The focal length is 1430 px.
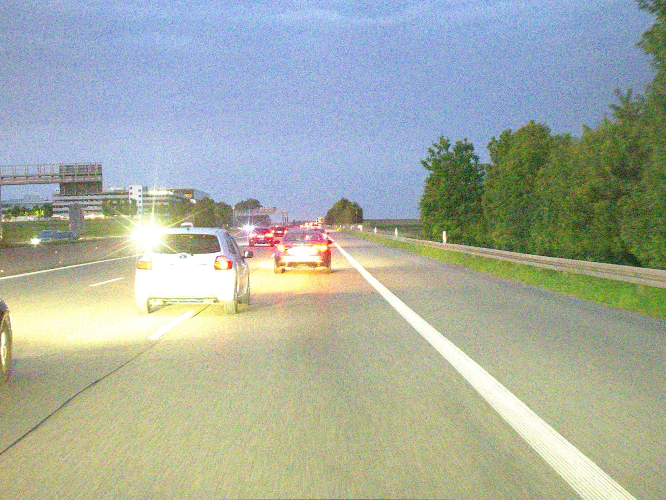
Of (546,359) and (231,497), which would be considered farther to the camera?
(546,359)

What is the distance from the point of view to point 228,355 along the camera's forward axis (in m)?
17.0

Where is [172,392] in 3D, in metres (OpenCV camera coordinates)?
(-1.51, 1.32, 13.33)

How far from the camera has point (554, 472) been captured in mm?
8975

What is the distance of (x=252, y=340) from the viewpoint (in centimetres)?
1929

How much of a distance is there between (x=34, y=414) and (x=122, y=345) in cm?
687

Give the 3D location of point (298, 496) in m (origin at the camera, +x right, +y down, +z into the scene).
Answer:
(-0.20, 1.40, 8.20)

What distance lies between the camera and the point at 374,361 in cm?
1644

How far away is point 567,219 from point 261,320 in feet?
94.6

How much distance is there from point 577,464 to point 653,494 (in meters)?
1.07

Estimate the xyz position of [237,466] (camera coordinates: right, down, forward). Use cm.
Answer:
(-61, 138, 912)

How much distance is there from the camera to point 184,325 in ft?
72.5

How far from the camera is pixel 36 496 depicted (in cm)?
810

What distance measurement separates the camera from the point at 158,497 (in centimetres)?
824

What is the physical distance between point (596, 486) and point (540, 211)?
49.5m

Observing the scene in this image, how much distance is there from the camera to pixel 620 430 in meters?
10.8

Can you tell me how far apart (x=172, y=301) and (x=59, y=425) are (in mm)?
11797

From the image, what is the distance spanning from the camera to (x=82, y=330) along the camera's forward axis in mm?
21196

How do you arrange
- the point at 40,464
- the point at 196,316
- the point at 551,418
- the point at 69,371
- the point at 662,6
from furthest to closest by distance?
1. the point at 662,6
2. the point at 196,316
3. the point at 69,371
4. the point at 551,418
5. the point at 40,464

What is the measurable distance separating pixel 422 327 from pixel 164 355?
5.84 meters

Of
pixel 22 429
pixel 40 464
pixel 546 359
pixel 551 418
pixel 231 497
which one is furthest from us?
pixel 546 359

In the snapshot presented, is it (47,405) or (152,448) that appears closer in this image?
(152,448)

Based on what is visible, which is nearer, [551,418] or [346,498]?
[346,498]
